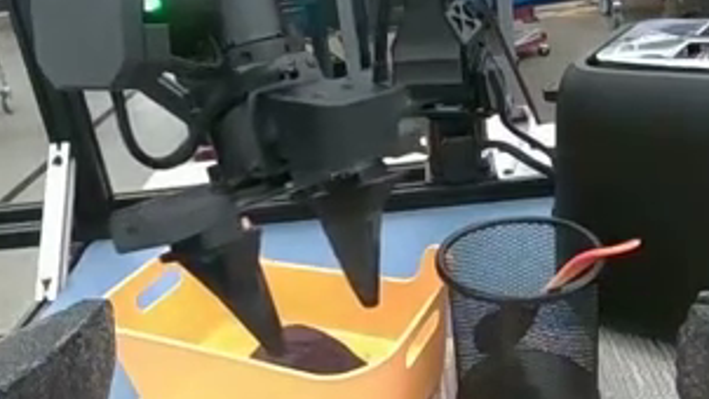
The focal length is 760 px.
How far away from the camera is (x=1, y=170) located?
10.862 feet

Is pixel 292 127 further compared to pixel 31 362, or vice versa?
pixel 292 127

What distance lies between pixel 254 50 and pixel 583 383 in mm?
252

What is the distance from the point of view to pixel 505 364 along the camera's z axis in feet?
1.348

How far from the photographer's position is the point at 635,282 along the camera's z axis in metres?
0.467

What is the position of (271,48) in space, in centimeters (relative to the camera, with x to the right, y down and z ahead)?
(-4.3, -7.8, 38.7)

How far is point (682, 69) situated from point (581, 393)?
18.3 centimetres

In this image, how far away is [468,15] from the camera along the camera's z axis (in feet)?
2.145

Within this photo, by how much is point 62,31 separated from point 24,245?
50.1cm

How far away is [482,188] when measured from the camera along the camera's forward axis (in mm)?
695

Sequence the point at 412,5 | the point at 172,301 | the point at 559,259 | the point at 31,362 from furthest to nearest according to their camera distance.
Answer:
1. the point at 412,5
2. the point at 172,301
3. the point at 559,259
4. the point at 31,362

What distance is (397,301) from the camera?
50.4 centimetres

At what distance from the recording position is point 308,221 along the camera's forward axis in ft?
2.330

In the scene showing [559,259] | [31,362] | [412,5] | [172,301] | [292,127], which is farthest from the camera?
[412,5]

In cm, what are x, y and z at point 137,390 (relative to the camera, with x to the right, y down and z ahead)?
(-13.5, 11.8, 46.1)

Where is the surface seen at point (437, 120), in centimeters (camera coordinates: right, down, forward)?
(7.5, -7.1, 69.2)

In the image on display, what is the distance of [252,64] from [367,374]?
16.7 centimetres

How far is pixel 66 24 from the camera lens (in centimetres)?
32.5

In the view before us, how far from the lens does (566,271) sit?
1.273ft

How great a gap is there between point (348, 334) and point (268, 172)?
18.2cm

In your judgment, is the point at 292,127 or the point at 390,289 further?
the point at 390,289

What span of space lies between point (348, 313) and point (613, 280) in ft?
0.572
